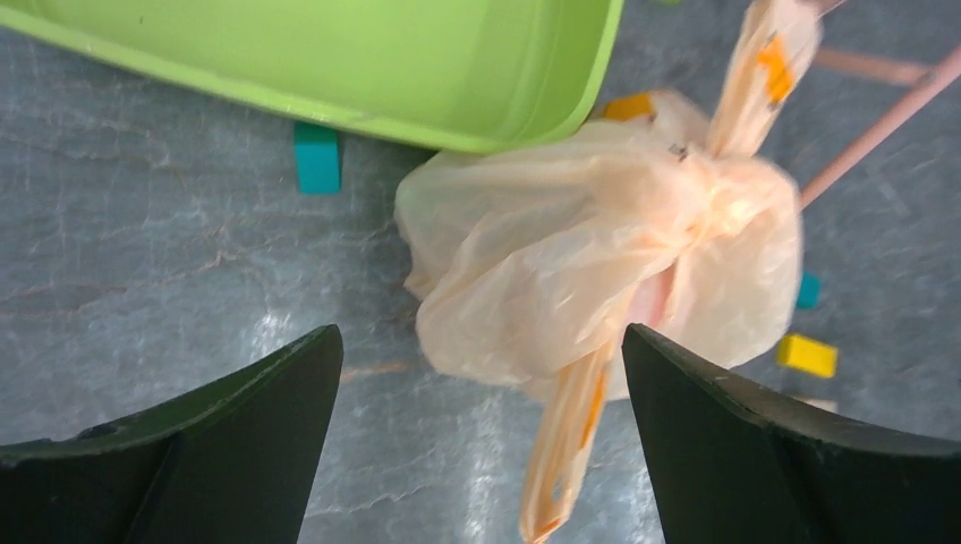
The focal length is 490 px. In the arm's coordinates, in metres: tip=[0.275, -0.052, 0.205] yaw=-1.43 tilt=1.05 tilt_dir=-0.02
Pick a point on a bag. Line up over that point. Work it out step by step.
Bag: pixel (592, 232)
Going straight down, the gripper lands at: (427, 340)
Offset right in the image: about 0.061 m
Offset up in the image: about 0.045 m
Image right, in the arm's axes = (cos(yaw), sin(yaw)) = (cos(-1.43), sin(-1.43)) = (0.140, -0.990)
Image up, in the arm's axes = (-sin(yaw), cos(yaw)) = (0.990, 0.140)
Move = offset right * image right + offset up * image up = 0.061 * (0.140, -0.990) + 0.045 * (0.990, 0.140) = (0.053, -0.054) m
Target = tip + move = (0.275, -0.052) + (0.053, -0.054) = (0.328, -0.106) m
Length of the move = sqrt(0.053^2 + (-0.054)^2) = 0.076 m
Lined up already (within 0.02 m)? 0.076 >= 0.02, so no
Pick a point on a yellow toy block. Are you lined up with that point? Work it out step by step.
Yellow toy block: pixel (631, 107)
Going straight down, the gripper lands at: (427, 340)
Offset right in the image: about 0.111 m
Offset up in the image: about 0.131 m
Image right, in the arm's axes = (cos(yaw), sin(yaw)) = (cos(-1.43), sin(-1.43)) = (0.140, -0.990)
Image up, in the arm's axes = (-sin(yaw), cos(yaw)) = (0.990, 0.140)
Move = offset right * image right + offset up * image up = 0.111 * (0.140, -0.990) + 0.131 * (0.990, 0.140) = (0.145, -0.092) m
Target = tip + move = (0.275, -0.052) + (0.145, -0.092) = (0.420, -0.144) m
Length of the move = sqrt(0.145^2 + (-0.092)^2) = 0.172 m
Lined up (within 0.02 m)? 0.172 >= 0.02, so no
